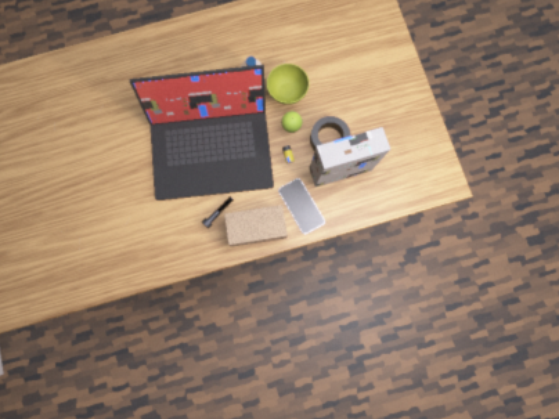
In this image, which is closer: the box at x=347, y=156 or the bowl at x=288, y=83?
the box
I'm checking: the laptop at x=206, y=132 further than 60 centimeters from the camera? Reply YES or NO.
YES
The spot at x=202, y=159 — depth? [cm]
approximately 136 centimeters
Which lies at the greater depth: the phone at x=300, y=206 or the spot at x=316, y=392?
the spot at x=316, y=392
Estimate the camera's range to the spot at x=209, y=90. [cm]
approximately 126 centimeters
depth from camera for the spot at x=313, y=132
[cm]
approximately 135 centimeters
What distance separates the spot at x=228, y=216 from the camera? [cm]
approximately 128 centimeters
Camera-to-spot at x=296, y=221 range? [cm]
approximately 135 centimeters
